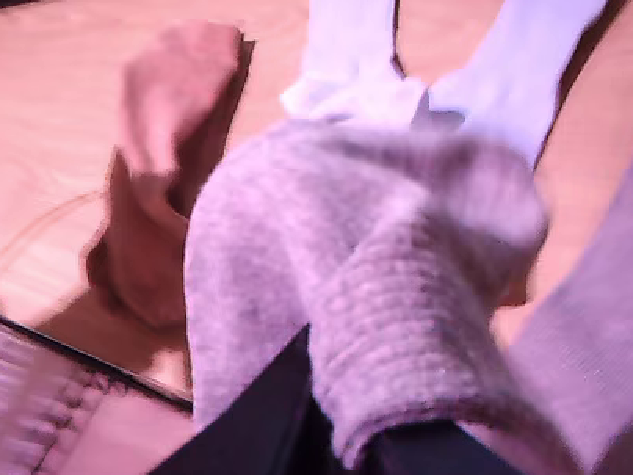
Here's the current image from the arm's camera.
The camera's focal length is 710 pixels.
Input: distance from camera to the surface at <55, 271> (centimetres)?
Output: About 50.9 centimetres.
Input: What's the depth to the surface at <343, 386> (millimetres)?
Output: About 100 millimetres.
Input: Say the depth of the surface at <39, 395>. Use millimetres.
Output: About 1471 millimetres.
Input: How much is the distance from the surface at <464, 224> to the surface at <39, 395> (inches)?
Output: About 59.3 inches.
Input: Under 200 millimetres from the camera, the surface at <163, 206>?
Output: No.
